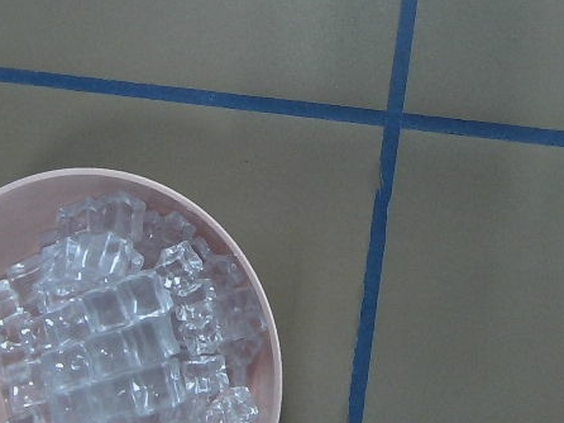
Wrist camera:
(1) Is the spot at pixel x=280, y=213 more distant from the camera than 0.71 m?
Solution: no
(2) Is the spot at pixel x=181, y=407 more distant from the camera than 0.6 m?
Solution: no
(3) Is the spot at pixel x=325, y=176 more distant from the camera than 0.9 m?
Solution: no
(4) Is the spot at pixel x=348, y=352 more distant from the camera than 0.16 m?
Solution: yes
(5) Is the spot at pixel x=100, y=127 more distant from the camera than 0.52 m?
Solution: no
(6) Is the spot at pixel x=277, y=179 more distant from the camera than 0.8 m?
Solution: no
